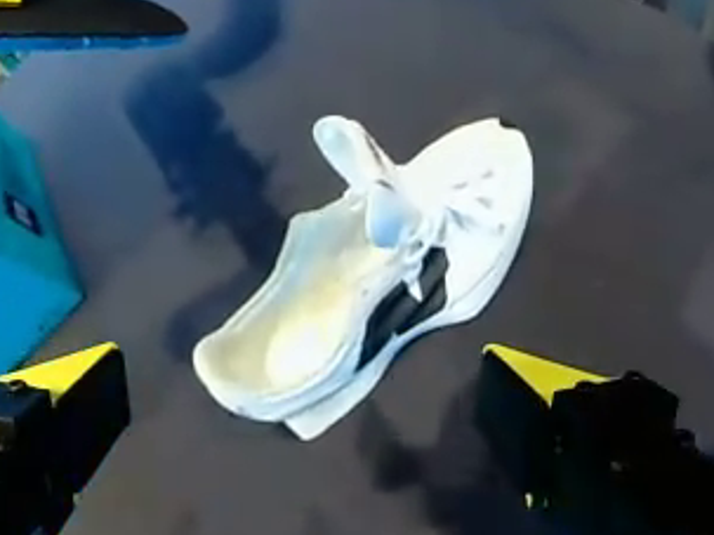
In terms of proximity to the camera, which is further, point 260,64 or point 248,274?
point 260,64

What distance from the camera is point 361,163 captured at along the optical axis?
241 mm

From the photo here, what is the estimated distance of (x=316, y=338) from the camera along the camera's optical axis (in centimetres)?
34.6

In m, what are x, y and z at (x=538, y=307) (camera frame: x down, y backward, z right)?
(0.034, -0.358, 0.136)

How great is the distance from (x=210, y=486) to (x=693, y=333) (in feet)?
1.29

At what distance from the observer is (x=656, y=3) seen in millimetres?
700

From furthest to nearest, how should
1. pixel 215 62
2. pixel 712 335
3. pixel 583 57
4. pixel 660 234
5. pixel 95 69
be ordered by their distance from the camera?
pixel 95 69, pixel 215 62, pixel 583 57, pixel 660 234, pixel 712 335

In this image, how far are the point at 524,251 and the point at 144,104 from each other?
0.51 m

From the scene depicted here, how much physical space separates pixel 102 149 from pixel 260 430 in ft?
1.41

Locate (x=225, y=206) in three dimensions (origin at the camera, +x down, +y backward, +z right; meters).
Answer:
(-0.059, -0.484, -0.132)

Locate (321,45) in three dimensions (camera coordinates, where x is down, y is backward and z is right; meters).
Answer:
(-0.251, -0.527, -0.038)

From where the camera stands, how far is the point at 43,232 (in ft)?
1.66

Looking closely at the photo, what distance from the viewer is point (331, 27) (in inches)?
21.05

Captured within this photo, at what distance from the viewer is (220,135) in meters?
0.53

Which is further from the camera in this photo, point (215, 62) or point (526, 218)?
point (215, 62)

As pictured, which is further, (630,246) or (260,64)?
(260,64)

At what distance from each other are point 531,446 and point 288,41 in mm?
560

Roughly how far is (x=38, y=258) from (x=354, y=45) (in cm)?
42.0

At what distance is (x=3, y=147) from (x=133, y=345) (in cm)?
36.2

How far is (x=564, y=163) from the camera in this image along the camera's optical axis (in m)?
0.39

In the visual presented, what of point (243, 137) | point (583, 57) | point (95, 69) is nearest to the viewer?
point (583, 57)

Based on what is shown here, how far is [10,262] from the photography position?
1.308ft

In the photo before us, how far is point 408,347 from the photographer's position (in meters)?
0.38
